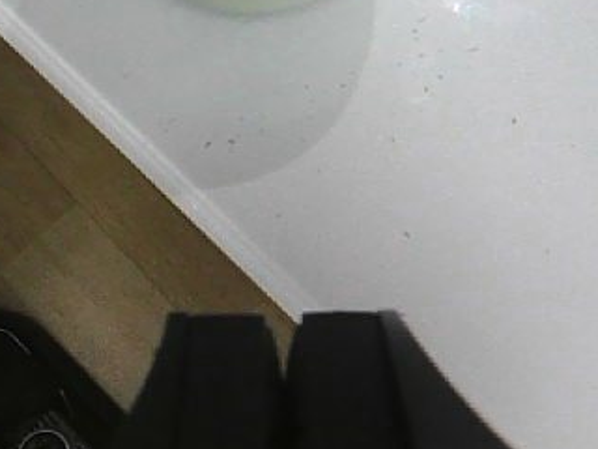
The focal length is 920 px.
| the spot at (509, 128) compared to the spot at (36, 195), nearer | The spot at (509, 128). |
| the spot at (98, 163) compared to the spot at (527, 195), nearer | The spot at (527, 195). |
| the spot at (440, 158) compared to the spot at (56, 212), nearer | The spot at (440, 158). |
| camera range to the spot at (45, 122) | 1.17 m. |
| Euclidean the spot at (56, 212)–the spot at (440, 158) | 0.87 m. |
